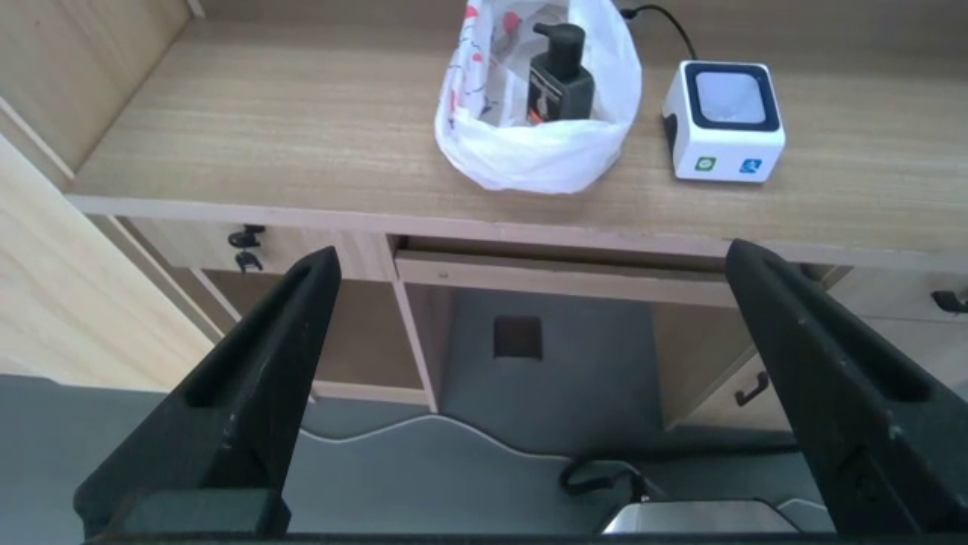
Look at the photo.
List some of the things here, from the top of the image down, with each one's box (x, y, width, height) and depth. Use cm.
1. white plastic bag: [436, 0, 207, 194], 42.3 cm
2. black pump bottle: [528, 23, 66, 101], 43.6 cm

